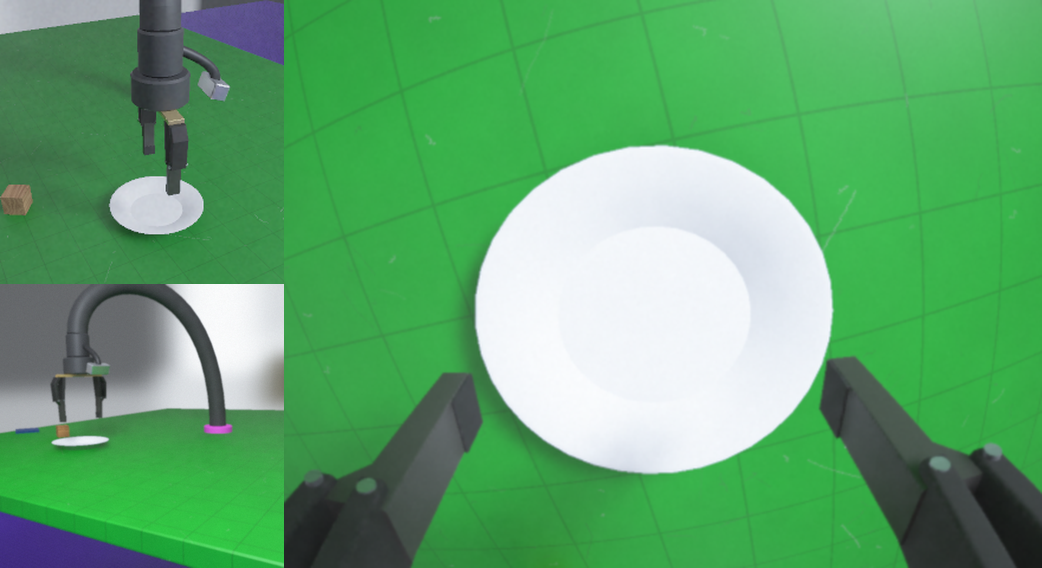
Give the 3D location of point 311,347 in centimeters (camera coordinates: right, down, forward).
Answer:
(-18.9, 3.6, 20.3)

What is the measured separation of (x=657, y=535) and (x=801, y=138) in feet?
0.750

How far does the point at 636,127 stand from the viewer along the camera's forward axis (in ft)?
0.580

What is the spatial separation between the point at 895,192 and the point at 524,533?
274 mm

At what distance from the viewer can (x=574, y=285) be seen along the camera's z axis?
0.634 ft

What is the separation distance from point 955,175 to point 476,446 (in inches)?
10.81

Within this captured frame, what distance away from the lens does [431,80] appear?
16.5 cm

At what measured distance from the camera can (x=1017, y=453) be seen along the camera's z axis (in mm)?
253

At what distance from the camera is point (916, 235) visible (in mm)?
197

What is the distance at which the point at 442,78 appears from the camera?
0.165m

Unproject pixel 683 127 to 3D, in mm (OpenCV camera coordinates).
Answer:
(9, -61, 178)

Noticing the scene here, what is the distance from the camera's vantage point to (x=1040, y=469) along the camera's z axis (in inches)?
10.37

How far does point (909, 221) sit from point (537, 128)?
16.7 cm

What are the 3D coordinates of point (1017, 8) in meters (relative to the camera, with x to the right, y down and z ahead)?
(0.180, -0.134, 0.159)

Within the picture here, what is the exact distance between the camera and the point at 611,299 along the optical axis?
19.6 centimetres

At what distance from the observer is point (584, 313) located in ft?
0.649

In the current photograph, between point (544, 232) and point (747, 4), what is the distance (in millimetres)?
122
